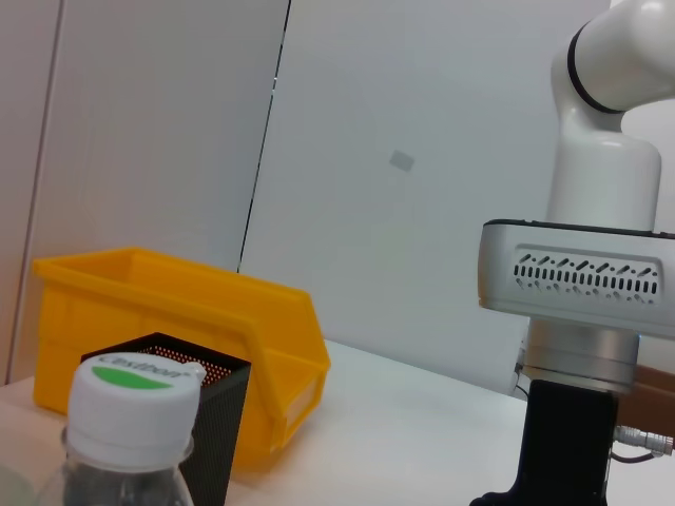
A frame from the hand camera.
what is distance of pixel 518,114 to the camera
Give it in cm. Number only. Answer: 79.7
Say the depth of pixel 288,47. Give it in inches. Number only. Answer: 34.8
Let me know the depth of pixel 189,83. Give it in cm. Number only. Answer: 69.8
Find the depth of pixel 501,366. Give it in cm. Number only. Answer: 83.5
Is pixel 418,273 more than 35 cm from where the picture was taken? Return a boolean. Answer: true
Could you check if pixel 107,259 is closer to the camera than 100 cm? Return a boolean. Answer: true
